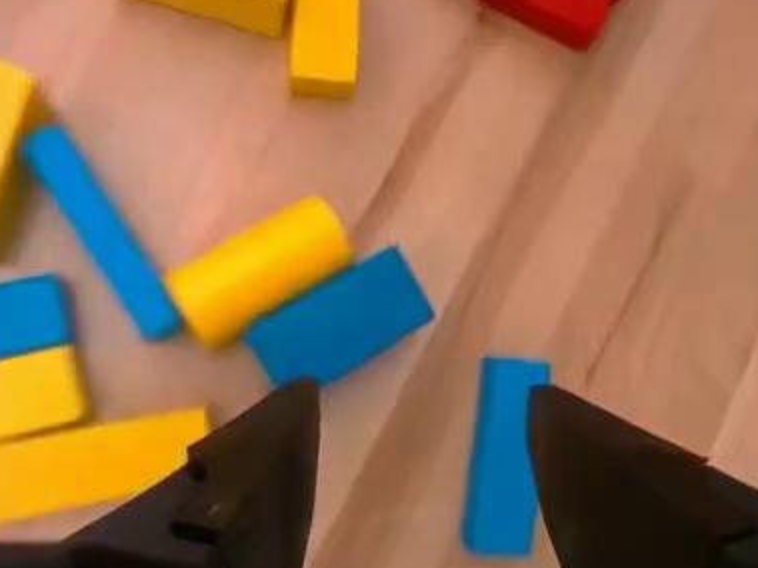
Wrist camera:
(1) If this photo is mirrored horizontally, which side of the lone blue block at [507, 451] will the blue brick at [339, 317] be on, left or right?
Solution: right
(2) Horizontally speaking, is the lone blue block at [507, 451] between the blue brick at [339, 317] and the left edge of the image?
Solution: no
